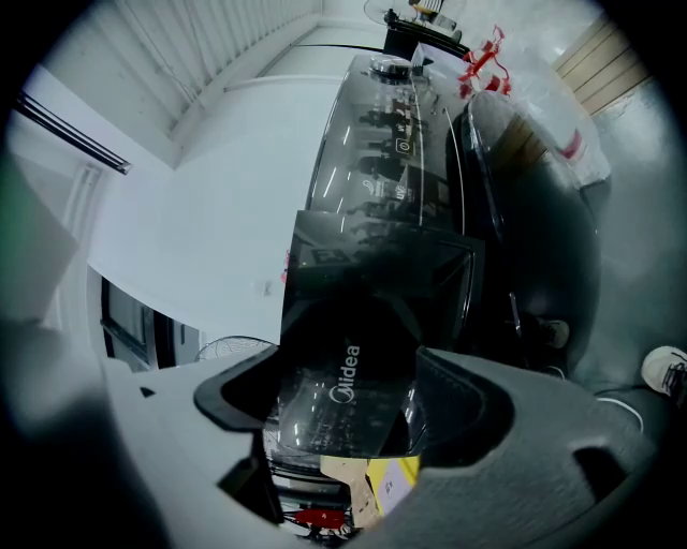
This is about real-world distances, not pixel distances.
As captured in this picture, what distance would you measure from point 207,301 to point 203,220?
57.5 centimetres

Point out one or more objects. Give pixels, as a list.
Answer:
- drawer [344,375]

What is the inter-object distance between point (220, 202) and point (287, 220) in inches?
21.47

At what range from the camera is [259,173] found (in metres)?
0.950

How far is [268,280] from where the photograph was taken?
3.000ft

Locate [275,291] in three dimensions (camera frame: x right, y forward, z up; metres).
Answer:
(-0.417, 0.913, -0.123)

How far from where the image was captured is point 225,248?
0.907 m

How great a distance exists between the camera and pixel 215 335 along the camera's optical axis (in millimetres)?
861

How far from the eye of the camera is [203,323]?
0.861 metres

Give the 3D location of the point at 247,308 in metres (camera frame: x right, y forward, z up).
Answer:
(-0.603, 0.893, -0.233)

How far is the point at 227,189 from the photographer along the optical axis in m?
0.929

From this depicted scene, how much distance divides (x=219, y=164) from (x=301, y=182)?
0.741 m

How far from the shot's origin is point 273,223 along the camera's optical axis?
0.936m

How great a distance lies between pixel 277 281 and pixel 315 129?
116.8cm

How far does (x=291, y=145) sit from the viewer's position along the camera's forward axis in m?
0.977
